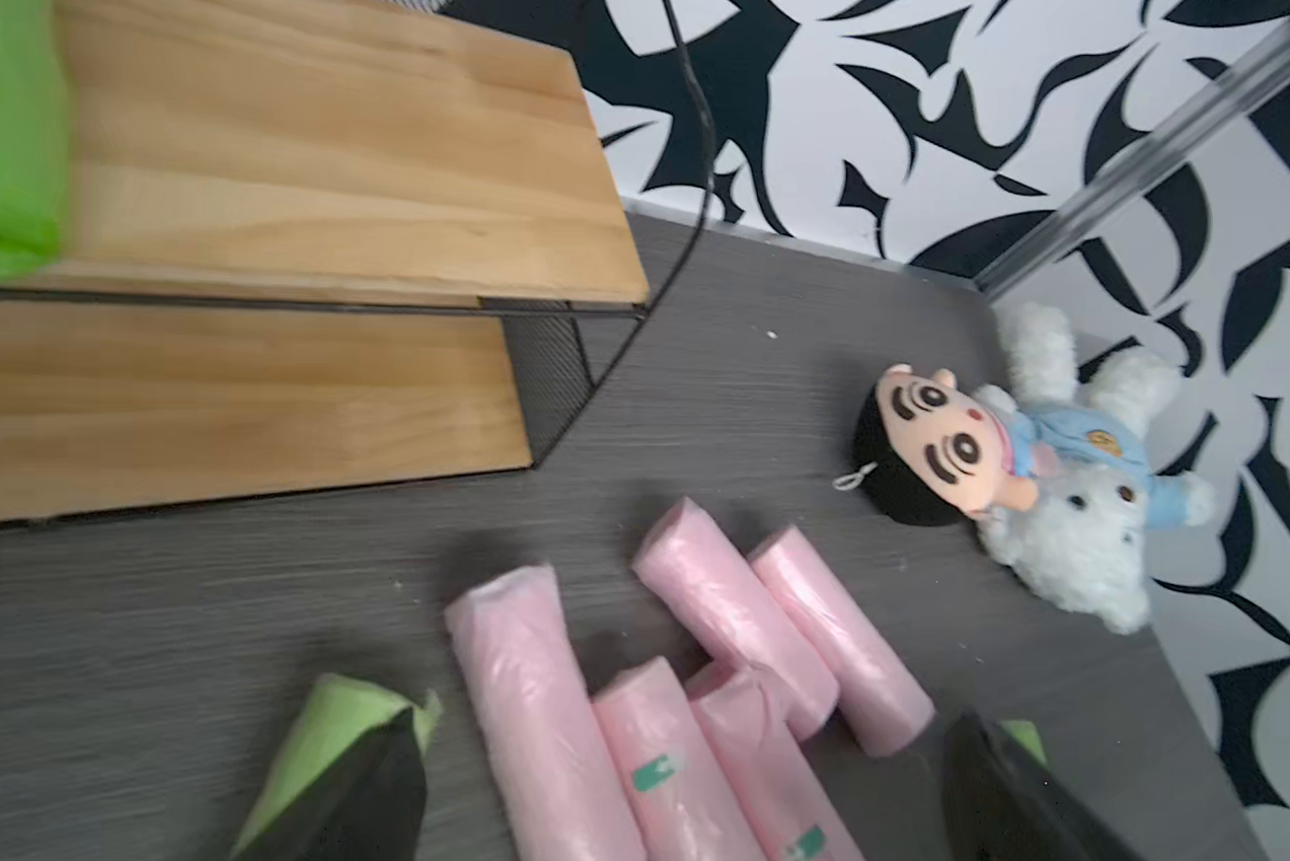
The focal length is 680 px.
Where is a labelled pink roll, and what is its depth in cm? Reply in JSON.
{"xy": [581, 849], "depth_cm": 29.6}
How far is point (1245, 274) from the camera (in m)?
0.695
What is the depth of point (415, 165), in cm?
27.1
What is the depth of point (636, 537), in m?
0.435
